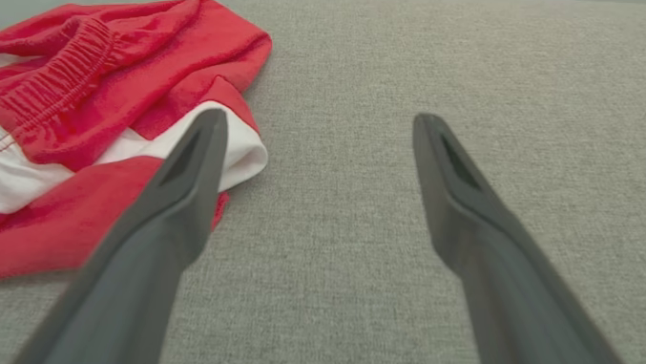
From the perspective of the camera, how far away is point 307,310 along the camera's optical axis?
18.5 cm

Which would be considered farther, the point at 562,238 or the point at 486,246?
the point at 562,238

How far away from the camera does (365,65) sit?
0.296 m

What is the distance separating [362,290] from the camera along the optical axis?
0.625 ft

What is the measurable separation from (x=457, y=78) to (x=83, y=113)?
212 mm

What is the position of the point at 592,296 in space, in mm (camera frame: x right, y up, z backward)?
(104, -44, -192)

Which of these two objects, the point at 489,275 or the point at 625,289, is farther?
the point at 625,289

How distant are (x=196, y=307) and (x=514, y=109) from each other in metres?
0.199

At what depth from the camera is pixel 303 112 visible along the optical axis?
0.260 metres

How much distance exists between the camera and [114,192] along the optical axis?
0.567ft

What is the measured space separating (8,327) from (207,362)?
7.6 centimetres

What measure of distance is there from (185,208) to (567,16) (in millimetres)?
394

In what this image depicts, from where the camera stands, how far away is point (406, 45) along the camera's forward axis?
31.7 cm

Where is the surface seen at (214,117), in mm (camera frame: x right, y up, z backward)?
(-23, 14, -97)

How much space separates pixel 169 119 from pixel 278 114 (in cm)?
6.3

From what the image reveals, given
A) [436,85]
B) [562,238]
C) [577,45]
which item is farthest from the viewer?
[577,45]

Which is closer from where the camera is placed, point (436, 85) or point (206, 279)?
point (206, 279)

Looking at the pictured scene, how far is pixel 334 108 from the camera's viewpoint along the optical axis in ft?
0.864

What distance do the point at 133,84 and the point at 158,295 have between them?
16.9 centimetres

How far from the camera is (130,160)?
0.176 metres

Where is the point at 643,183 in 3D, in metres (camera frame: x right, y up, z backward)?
(0.154, -0.001, -0.231)

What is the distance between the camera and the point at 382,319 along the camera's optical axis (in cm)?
18.4

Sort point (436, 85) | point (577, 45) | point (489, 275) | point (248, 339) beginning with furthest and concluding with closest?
point (577, 45)
point (436, 85)
point (248, 339)
point (489, 275)
